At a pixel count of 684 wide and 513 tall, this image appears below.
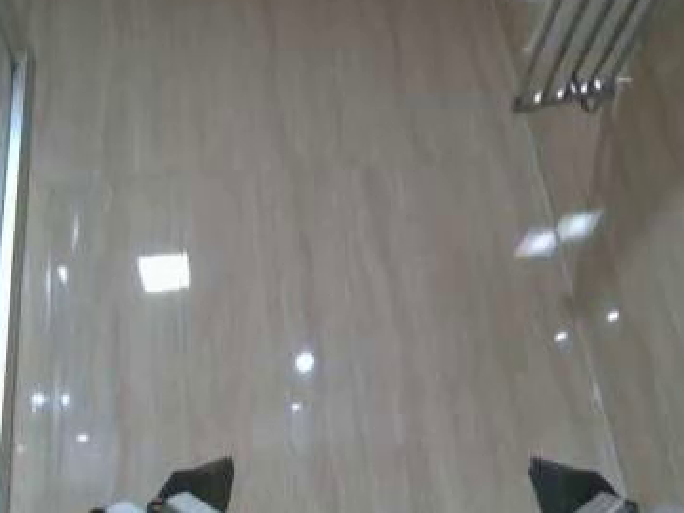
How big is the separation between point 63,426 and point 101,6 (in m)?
0.729

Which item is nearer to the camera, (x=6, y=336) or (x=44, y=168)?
(x=6, y=336)

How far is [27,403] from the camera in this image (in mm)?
1066

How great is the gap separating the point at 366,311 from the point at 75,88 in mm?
712

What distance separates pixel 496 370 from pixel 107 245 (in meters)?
0.782

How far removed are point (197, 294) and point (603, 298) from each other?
789 millimetres

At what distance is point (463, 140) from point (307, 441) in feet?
2.066

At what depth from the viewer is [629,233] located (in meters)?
1.116

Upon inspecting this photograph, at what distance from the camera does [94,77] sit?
1.334 meters

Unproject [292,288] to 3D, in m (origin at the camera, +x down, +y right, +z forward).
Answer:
(0.047, -0.098, 1.226)

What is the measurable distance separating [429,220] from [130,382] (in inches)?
25.43

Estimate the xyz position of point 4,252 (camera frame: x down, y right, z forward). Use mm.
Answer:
(-5, -587, 1080)

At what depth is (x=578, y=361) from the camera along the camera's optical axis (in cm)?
124.7

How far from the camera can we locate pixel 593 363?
1.246 m

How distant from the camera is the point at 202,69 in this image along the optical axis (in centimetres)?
138.3

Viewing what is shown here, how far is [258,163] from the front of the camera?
51.77 inches

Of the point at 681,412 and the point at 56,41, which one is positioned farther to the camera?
the point at 56,41

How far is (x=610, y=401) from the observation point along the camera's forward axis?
1195 mm

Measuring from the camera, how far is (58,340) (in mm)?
1120

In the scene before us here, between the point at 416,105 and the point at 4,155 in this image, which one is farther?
the point at 416,105

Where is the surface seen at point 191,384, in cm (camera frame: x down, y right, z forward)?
(17.5, -27.7, 113.7)
